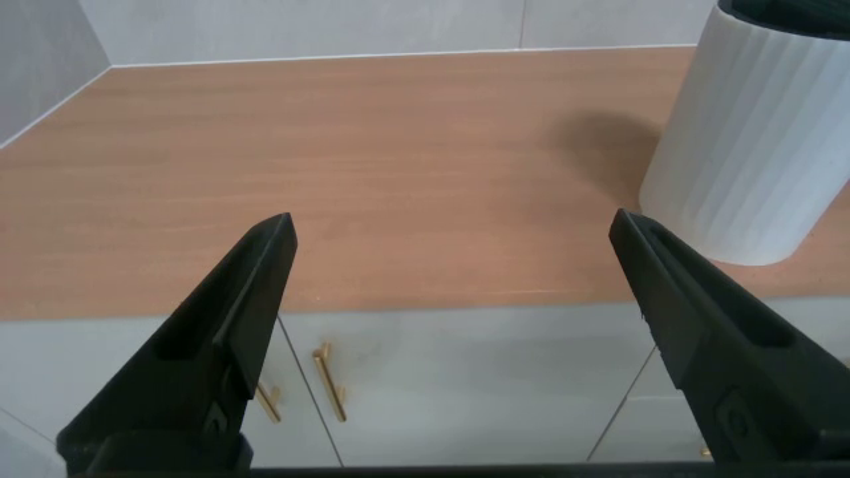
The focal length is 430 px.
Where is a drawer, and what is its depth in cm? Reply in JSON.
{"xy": [482, 385], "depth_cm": 53.5}
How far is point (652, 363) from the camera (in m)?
0.513
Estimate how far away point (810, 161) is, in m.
0.334
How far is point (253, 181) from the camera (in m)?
0.527
